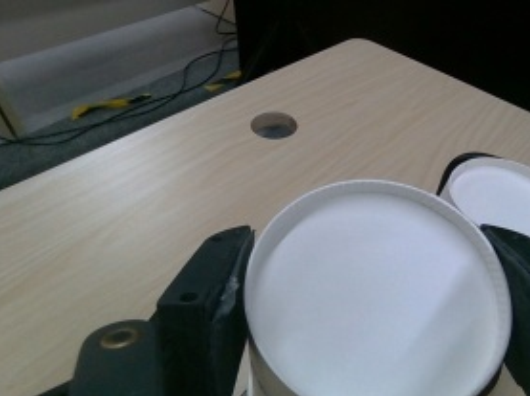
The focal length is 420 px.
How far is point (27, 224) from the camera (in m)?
0.326
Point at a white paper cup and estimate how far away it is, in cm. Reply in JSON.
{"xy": [377, 301], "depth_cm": 8.3}
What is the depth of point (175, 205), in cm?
35.2
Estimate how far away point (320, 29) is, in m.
1.249
